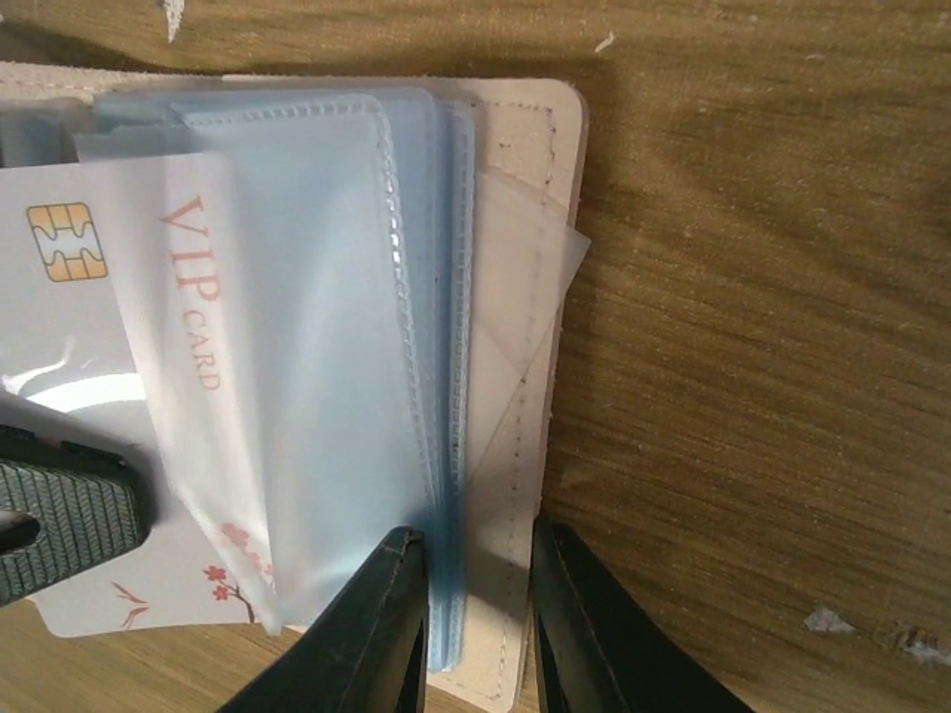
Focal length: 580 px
Which sideways direction should the gripper take to stay clear of the white VIP card near 67,363? Answer: right
To get the beige card holder near 529,119 onto the white VIP card near 67,363, is the required image direction down or up? Answer: down
Which way must the white VIP card near 67,363 move to reach the beige card holder near 529,119, left or right? Answer: right
